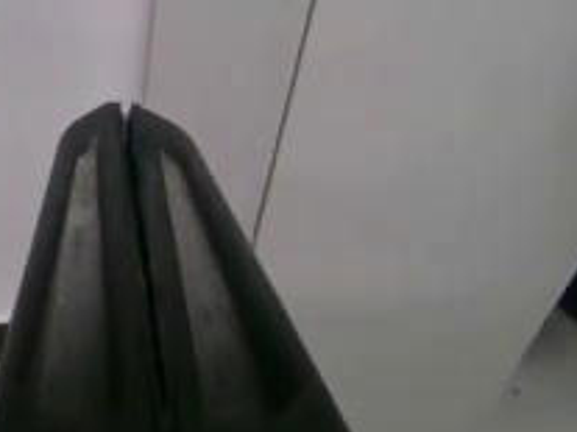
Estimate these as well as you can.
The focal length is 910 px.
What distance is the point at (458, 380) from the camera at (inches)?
25.7 inches.
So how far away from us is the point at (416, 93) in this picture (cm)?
42.3 centimetres.
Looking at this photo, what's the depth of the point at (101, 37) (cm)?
61.7 centimetres.
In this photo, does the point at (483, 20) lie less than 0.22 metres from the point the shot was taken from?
No.
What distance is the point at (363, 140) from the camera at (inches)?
17.1 inches.
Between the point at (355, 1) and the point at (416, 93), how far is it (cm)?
6.7 centimetres.
